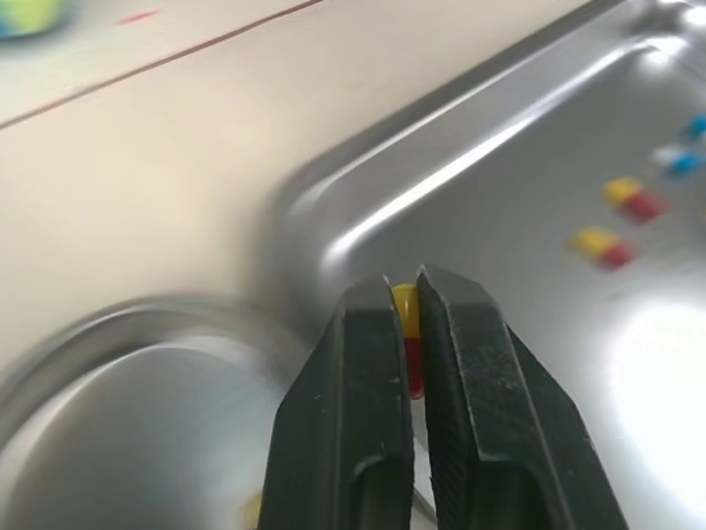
<question>Camera distance of the spot at pixel (158, 354)?</question>
<answer>The spot at pixel (158, 354) sits about 17.5 cm away.</answer>
<question>Quick one: depth of the spot at pixel (202, 330)?</question>
<answer>17.6 cm or so.</answer>
<question>Guess how far the spot at pixel (460, 330) is from the lens.</question>
<answer>Approximately 7.4 cm.</answer>
<question>Range to the spot at pixel (51, 2)?</question>
<answer>I'd estimate 22.4 cm.</answer>
<question>Is the spot at pixel (44, 505) further back in the scene than the spot at pixel (569, 312)?</question>
<answer>nope</answer>
<question>What's the 3D distance the spot at pixel (51, 2) to the spot at pixel (44, 505)?</question>
<answer>Close to 19.4 cm.</answer>
<question>Distance between the spot at pixel (359, 31) and the spot at pixel (158, 354) please</question>
<answer>They're about 18.5 cm apart.</answer>
